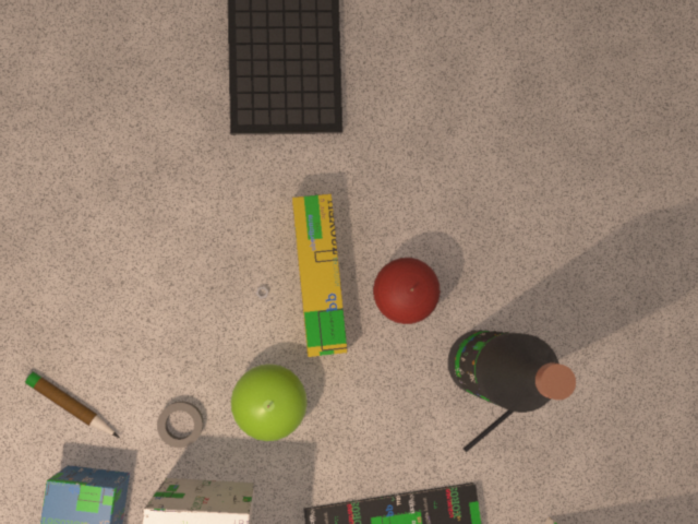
camera to the bottle near (509,369) distance pls
Answer in a sentence.
The bottle near (509,369) has a depth from the camera of 82.6 cm.
depth from camera for the marker near (68,403)
Answer in a sentence.
In camera coordinates, the marker near (68,403) has a depth of 99.6 cm.
Kindly provide the distance between the marker near (68,403) and the spot at (334,132). Answer in a sentence.
As the crow flies, the marker near (68,403) to the spot at (334,132) is 42.9 cm.
distance from camera to the spot at (380,190)? Answer in a sentence.
Measured from the camera, the spot at (380,190) is 105.2 cm away.
Depth of the spot at (89,49) from the viewer? Answer in a sentence.
The spot at (89,49) has a depth from the camera of 103.6 cm.
What's the 3D distance the bottle near (509,369) to the spot at (248,500)? Answer in a sentence.
The distance of the bottle near (509,369) from the spot at (248,500) is about 30.8 cm.
